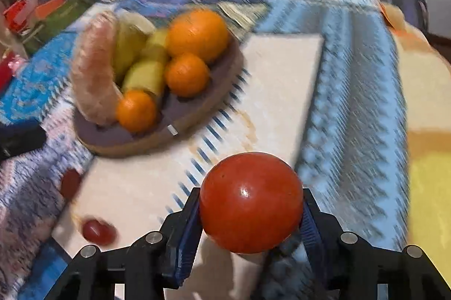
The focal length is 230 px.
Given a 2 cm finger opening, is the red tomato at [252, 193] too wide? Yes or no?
Yes
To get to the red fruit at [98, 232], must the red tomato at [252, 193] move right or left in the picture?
left
